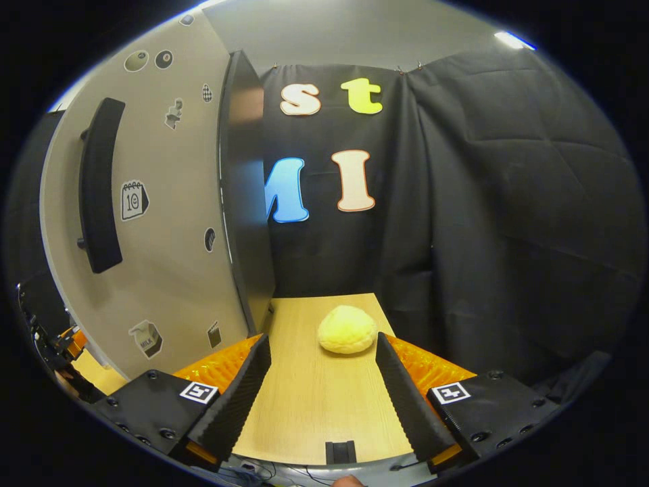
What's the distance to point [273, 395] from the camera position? Approximately 33.6 cm.
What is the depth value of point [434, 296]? The camera is 78.4 cm from point [434, 296].
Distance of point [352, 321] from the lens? Maybe 49.0 cm.
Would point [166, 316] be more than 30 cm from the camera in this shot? no
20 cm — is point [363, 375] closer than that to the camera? no
